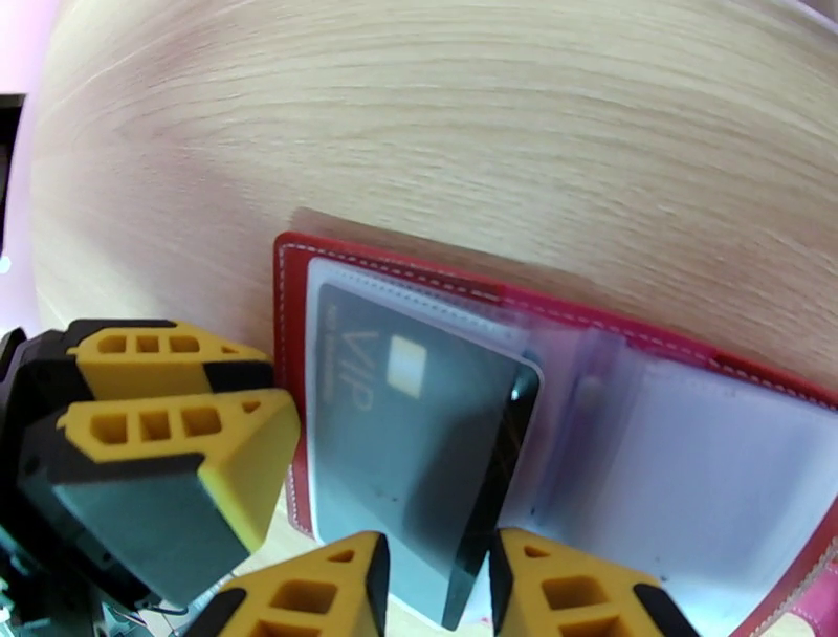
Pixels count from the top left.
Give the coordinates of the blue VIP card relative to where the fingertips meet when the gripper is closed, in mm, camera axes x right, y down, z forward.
(-4, -32, 1)

